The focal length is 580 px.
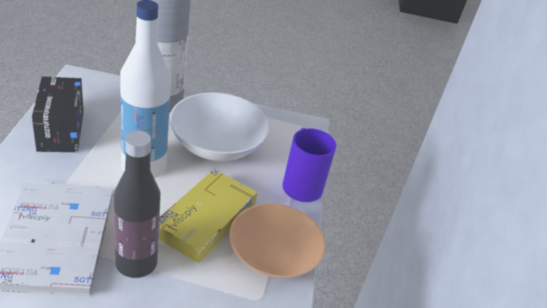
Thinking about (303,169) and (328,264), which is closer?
(303,169)

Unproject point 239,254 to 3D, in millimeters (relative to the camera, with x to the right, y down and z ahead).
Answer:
(-51, 148, 852)

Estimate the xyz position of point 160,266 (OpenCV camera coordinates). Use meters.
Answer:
(-0.164, 0.164, 0.841)

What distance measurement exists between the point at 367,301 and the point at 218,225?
687mm

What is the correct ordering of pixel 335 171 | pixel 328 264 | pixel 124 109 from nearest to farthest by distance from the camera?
pixel 124 109
pixel 328 264
pixel 335 171

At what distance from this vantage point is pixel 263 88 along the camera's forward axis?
2447 millimetres

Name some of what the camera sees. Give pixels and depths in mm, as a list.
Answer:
- box (204,214): 894 mm
- mug (307,166): 942 mm
- bowl (277,240): 911 mm
- bottle (137,210): 732 mm

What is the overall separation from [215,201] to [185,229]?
77 millimetres

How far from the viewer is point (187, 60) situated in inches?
99.16

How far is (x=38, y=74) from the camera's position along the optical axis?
2.269 meters

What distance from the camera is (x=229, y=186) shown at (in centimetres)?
95.1

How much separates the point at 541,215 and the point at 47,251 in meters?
0.641

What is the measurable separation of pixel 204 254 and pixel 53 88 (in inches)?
16.11

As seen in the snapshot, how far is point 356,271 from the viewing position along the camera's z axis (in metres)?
1.755

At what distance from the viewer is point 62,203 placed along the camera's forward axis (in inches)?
34.69

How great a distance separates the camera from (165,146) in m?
0.958

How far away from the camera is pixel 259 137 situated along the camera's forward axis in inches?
41.88

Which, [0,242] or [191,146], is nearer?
[0,242]
